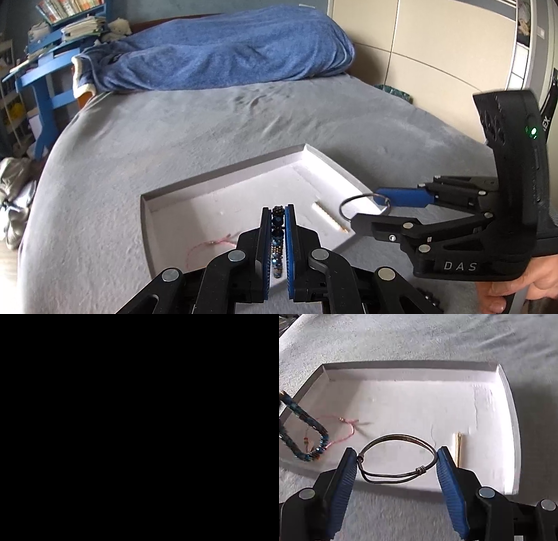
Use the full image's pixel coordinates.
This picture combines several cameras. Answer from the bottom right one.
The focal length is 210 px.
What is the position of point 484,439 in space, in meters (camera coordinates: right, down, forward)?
(0.077, 0.015, 0.244)

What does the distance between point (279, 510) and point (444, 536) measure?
6.07 inches

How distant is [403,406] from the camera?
11.42 inches

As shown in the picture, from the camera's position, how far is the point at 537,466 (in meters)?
0.214

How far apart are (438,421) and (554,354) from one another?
30.1 centimetres

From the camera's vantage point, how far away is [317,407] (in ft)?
1.002

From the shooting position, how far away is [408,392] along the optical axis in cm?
30.7

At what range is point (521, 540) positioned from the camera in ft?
0.543

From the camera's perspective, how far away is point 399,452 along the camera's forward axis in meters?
0.244

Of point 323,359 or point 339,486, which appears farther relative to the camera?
point 323,359

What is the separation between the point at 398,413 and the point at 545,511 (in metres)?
0.236

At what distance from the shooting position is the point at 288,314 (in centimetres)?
156.2

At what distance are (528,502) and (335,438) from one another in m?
0.242

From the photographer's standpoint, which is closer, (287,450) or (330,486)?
(330,486)

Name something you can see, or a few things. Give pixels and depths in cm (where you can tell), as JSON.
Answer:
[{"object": "thin gold bar", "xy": [458, 448], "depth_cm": 23.5}, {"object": "pink string bracelet", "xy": [347, 429]}, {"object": "thin metal wire bangle", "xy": [398, 458]}, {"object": "shallow white tray", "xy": [511, 417], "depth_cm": 22.2}, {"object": "dark blue beaded bracelet", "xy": [307, 438]}]

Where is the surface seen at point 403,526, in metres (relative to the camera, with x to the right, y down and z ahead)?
(-0.012, 0.096, 0.190)

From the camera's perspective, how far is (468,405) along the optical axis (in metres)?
0.278
